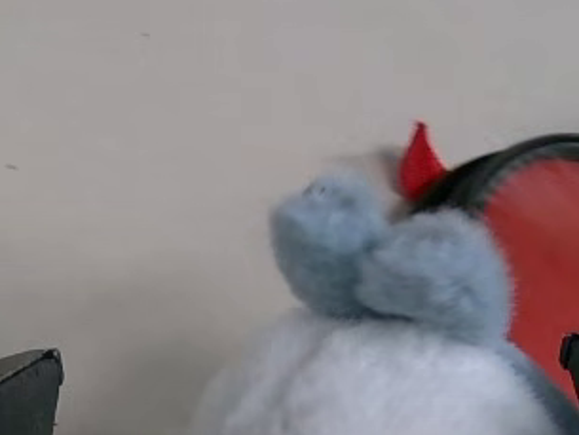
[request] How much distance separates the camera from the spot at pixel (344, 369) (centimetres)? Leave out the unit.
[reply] 8.6
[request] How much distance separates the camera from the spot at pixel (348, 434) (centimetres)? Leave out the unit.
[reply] 8.0
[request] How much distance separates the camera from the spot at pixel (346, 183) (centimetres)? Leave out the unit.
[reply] 9.2
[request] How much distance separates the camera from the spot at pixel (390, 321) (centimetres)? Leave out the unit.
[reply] 9.0
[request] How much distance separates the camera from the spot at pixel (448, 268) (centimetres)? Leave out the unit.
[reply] 8.3
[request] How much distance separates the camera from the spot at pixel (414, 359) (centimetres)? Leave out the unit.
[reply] 8.6
